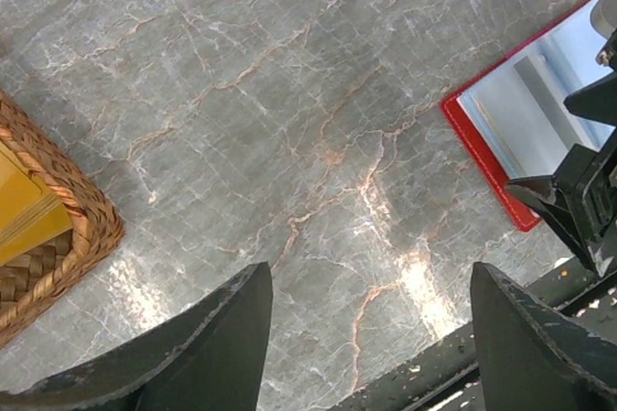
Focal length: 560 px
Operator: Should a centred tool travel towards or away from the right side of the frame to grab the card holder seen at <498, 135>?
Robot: towards
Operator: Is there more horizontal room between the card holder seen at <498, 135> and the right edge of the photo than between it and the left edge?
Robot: no
